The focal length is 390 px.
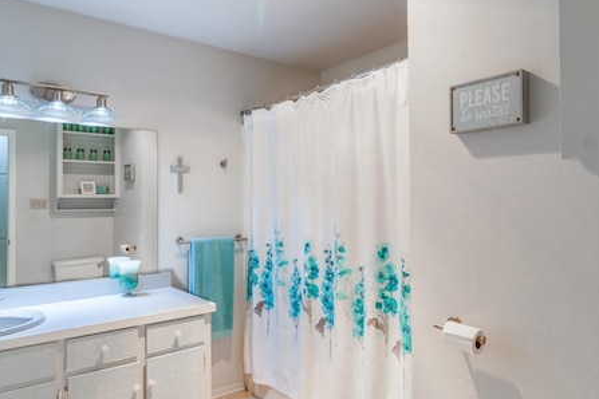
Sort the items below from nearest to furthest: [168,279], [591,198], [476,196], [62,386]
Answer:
[591,198] → [476,196] → [62,386] → [168,279]

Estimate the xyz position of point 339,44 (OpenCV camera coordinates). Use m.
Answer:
(0.26, -1.05, 2.78)

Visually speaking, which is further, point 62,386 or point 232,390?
point 232,390

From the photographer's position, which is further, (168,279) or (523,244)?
(168,279)

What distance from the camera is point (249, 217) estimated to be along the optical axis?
2.84 meters

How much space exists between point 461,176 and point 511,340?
503 mm

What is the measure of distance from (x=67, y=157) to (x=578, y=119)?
228 centimetres

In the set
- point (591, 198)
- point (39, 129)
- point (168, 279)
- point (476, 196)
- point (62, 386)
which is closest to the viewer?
point (591, 198)

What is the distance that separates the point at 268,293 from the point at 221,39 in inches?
68.2

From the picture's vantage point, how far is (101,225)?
224 cm

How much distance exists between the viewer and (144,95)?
7.93ft

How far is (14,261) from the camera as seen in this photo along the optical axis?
1916 millimetres

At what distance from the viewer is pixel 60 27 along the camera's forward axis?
2096mm

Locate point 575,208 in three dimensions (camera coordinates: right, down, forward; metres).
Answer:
(0.70, 0.03, 1.10)

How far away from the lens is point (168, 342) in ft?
6.32

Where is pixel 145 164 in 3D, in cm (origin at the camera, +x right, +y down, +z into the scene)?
(-99, -22, 241)

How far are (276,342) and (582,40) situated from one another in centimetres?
229

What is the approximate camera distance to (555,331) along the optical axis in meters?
1.12

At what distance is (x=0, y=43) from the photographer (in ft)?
6.23

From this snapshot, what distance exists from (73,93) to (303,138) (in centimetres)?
133

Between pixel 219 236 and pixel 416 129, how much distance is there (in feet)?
5.68

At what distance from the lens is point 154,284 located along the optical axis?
2395mm
